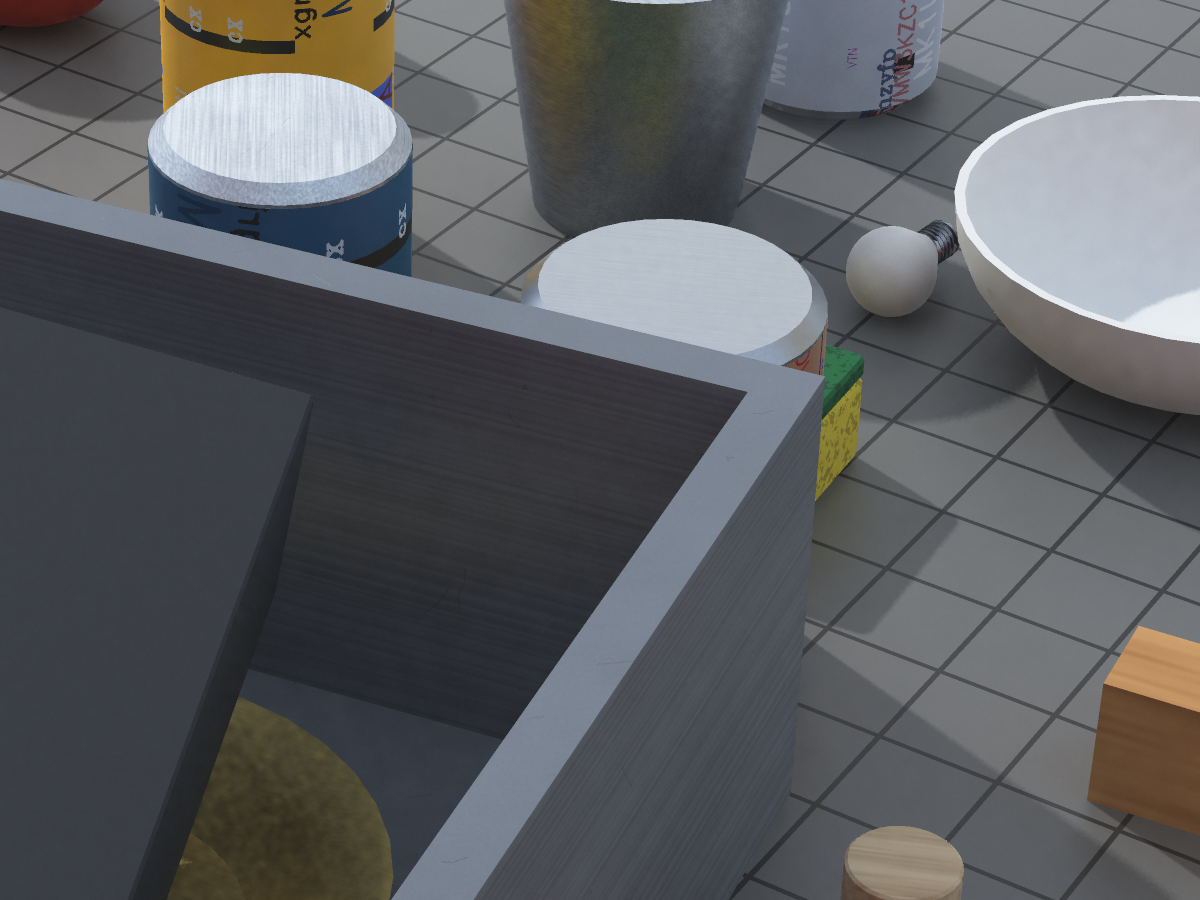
From the camera's point of view, which is nearer: the surface at (x=379, y=260) or the bulb at (x=898, y=266)? Answer: The surface at (x=379, y=260)
Tell me the distance between the camera and the surface at (x=835, y=364). Answer: About 98.2 centimeters
Depth difference? the surface at (x=57, y=180) vs. the surface at (x=956, y=673). Answer: About 19.8 centimeters
From the surface at (x=379, y=260), how far is the bulb at (x=898, y=266)? Answer: About 21.1 centimeters
Compute the depth of the surface at (x=1154, y=734) in camera coordinates. Answer: About 86.1 centimeters
distance from camera to the surface at (x=155, y=166)? Answer: About 88.8 centimeters
Please estimate how far the surface at (x=835, y=364) lies from the surface at (x=956, y=673). Answer: About 10.4 centimeters
Give me the range from the camera to the surface at (x=759, y=824). Answer: About 85.5 centimeters
